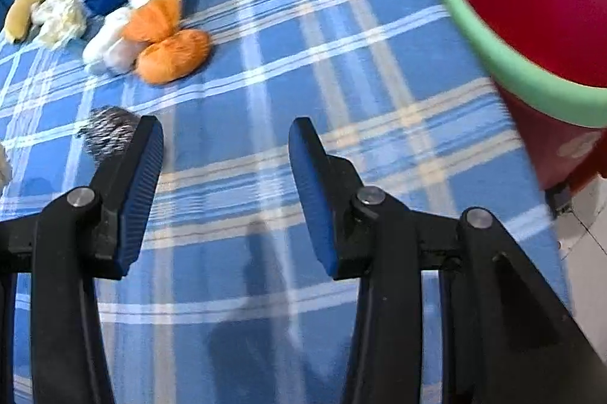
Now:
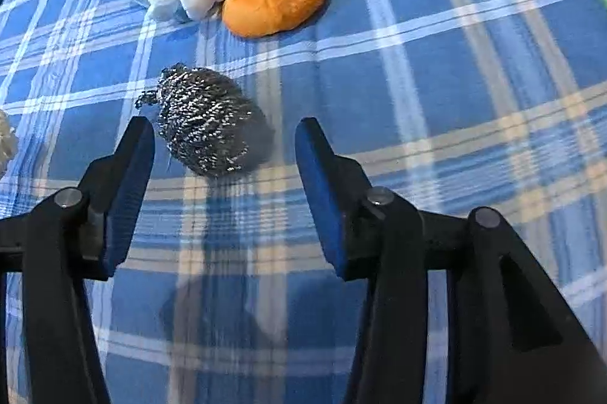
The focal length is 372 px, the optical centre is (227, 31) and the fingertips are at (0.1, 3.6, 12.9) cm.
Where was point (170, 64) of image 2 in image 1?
[98, 108]
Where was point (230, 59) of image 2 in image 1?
[143, 101]
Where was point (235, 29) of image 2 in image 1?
[146, 79]
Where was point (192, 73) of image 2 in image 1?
[113, 113]
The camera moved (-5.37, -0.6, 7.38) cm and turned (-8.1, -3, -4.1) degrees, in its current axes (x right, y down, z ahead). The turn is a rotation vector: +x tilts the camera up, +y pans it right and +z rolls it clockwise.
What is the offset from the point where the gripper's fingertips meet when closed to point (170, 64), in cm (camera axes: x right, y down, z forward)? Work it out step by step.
Match in image 1: (98, 108)
Lens distortion: too large to triangulate
Depth ≈ 23.0 cm
Right of the camera = (x - centre x) × depth / focal length = (170 - 227) × 23.0 / 372 = -3.5 cm
Down from the camera = (y - centre y) × depth / focal length = (64 - 31) × 23.0 / 372 = 2.0 cm
From the fingertips = (right, down, depth) - fingertips = (-3.5, 2.0, 23.0) - (0.1, 3.6, 12.9) = (-3.6, -1.6, 10.1) cm
Between the fingers? no
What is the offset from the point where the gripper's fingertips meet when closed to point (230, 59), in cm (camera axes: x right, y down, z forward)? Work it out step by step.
Match in image 1: (143, 101)
Lens distortion: small
Without the rotation = (143, 101) rotated by (8.1, 3, 4.1) degrees = (162, 42)
Disparity in x = 162 - 230 = -68 px
Pixels from centre = 162 - 227 = -65 px
Depth = (focal length × move right - pixels from centre × move ahead) / disparity = (372 × (-5.37) - (-65) × 7.38) / (-68) = (-1997.64 - (-479.7)) / (-68) = -1517.94 / (-68) = 22.3 cm
Right of the camera = (x - centre x) × depth / focal length = (230 - 227) × 22.3 / 372 = 0.2 cm
Down from the camera = (y - centre y) × depth / focal length = (59 - 31) × 22.3 / 372 = 1.7 cm
From the fingertips = (right, down, depth) - fingertips = (0.2, 1.7, 22.3) - (0.1, 3.6, 12.9) = (0.1, -1.9, 9.4) cm
Between the fingers? no
